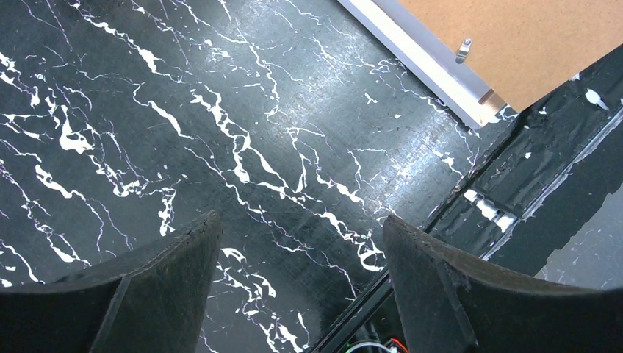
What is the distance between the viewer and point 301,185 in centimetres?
34.6

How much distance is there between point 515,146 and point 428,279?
1.040ft

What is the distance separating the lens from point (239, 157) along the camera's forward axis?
34.6cm

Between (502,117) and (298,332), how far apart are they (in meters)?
0.324

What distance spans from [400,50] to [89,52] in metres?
0.335

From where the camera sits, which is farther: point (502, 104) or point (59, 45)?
point (59, 45)

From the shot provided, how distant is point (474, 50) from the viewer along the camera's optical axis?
0.282 meters

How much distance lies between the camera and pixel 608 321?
4.3 centimetres

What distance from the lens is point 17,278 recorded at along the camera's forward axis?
1.179 ft

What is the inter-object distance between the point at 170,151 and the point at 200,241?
0.259 m

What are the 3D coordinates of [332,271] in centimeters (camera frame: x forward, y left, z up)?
(35.0, -2.9, -10.1)

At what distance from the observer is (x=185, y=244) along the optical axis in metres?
0.105

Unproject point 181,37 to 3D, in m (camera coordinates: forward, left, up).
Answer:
(0.342, 0.135, 0.153)

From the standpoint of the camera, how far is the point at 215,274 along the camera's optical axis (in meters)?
0.353

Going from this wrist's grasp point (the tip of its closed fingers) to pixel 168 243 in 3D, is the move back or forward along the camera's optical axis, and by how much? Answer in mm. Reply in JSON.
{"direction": "back", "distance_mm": 48}

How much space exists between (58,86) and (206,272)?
13.80 inches

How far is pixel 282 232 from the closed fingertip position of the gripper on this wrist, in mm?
205

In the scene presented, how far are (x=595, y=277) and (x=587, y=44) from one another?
255 mm

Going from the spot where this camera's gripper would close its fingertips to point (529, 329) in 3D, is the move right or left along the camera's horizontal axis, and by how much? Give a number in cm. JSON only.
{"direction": "right", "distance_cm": 4.1}

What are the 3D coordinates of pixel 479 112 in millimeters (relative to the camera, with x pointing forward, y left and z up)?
(320, -176, 68)

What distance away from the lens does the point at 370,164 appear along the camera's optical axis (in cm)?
34.3

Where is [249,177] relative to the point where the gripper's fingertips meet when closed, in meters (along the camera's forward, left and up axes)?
(0.198, 0.059, 0.020)

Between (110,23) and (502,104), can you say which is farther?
(110,23)

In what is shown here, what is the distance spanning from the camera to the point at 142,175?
0.350 metres
